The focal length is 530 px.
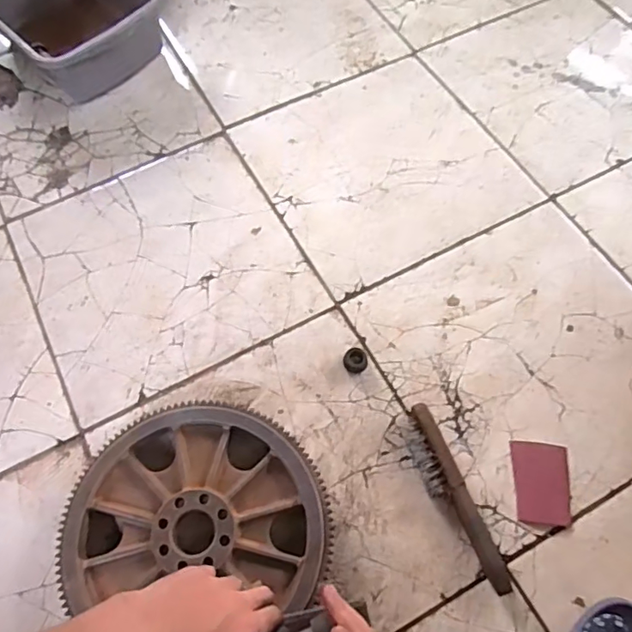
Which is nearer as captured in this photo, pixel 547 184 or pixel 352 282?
pixel 352 282

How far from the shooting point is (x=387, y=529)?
0.66m

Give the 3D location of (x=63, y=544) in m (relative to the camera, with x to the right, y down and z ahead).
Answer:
(-0.295, 0.267, 0.600)

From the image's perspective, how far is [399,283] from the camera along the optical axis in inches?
32.10

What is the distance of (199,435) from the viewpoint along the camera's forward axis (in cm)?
66.6

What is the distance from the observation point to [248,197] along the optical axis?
2.922 ft

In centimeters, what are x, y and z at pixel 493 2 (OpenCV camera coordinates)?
(35.1, -62.2, 109.6)

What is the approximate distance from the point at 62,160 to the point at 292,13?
54.0cm

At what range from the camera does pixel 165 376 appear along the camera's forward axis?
74.6 centimetres

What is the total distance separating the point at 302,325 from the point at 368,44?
1.973 ft

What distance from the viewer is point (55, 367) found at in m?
0.75

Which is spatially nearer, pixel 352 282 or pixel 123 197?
pixel 352 282

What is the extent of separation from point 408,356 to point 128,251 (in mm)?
466

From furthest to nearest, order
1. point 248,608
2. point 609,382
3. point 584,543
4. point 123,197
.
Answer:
1. point 123,197
2. point 609,382
3. point 584,543
4. point 248,608

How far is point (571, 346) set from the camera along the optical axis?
77.2 cm

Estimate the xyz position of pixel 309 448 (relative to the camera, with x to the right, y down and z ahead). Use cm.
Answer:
(-0.9, 17.6, 69.7)

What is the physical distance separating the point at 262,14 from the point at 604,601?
3.711 ft

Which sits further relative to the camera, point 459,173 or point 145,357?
point 459,173

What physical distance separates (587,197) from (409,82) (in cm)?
37.8

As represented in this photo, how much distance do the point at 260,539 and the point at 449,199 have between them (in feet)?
1.97

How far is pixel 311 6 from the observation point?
1093mm

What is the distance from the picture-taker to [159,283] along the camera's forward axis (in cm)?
81.4

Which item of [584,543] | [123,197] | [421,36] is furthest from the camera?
[421,36]
